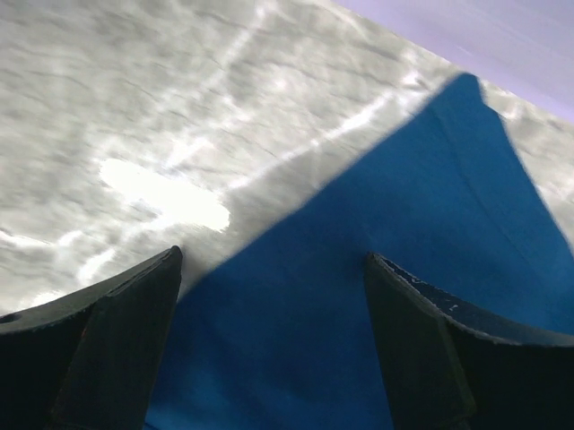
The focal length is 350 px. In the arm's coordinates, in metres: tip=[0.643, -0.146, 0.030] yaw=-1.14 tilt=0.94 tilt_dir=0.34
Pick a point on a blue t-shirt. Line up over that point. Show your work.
Blue t-shirt: at (404, 224)
Going straight down, the gripper lands at: (270, 257)
Gap right in the picture ≈ 0.061 m
Gap up in the picture ≈ 0.015 m
Picture right, in the arm's axes = (cos(yaw), sin(yaw)) = (cos(-1.14), sin(-1.14)) = (0.418, -0.909)
Picture up, in the arm's axes = (-sin(yaw), cos(yaw)) = (0.909, 0.418)
Move = gap right × picture right + gap up × picture up = 0.061 × (0.418, -0.909) + 0.015 × (0.909, 0.418) = (0.039, -0.049) m
New position = tip + move = (0.643, -0.146) + (0.039, -0.049) = (0.682, -0.195) m
Length of the move = √(0.039² + (-0.049)²) = 0.063 m
Lined up to begin with (within 0.02 m)? 0.063 ≥ 0.02, so no
